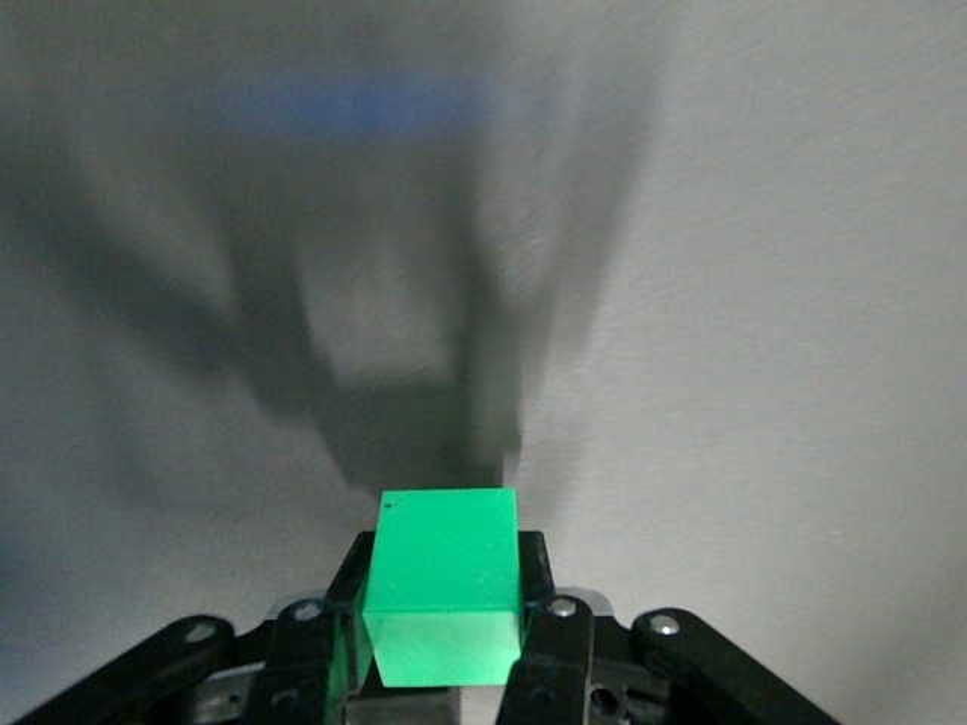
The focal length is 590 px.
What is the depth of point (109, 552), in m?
0.185
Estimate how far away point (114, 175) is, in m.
0.118
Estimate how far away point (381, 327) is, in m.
0.142
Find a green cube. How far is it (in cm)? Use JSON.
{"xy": [441, 610], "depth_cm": 12.4}
